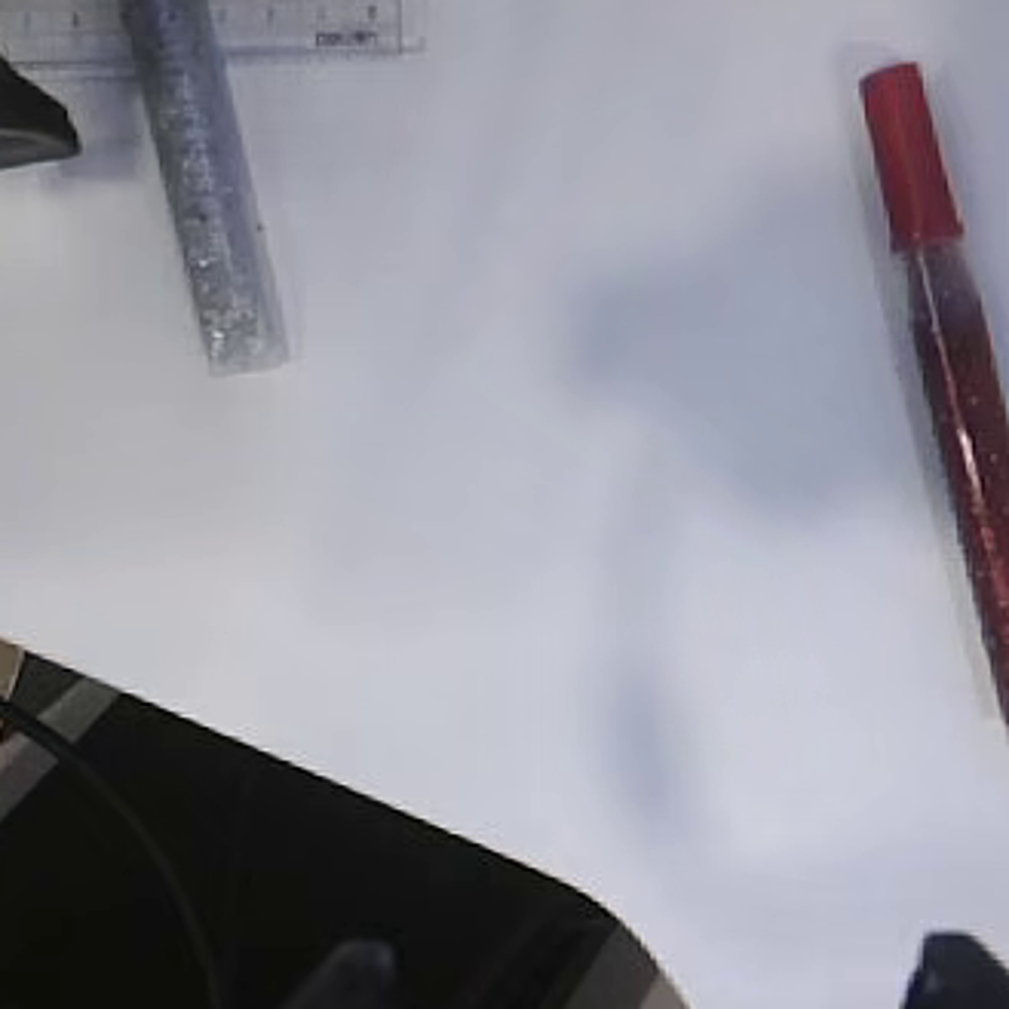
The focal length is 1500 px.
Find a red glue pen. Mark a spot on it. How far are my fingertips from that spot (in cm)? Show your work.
Where the fingertips would meet: at (641, 980), depth ≈ 12.1 cm
Red glue pen: at (973, 418), depth ≈ 28.6 cm
Forward = object depth - fingertip depth = 28.6 - 12.1 = 16.5 cm
Right of the fingertips ≈ 6.1 cm
Down from the fingertips ≈ -7.2 cm
Straight-line distance = √(forward² + right² + down²) = √(16.5² + 6.1² + (-7.2)²) = 19.0 cm
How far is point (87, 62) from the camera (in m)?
0.310
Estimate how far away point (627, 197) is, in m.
0.300
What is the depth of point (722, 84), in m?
0.295
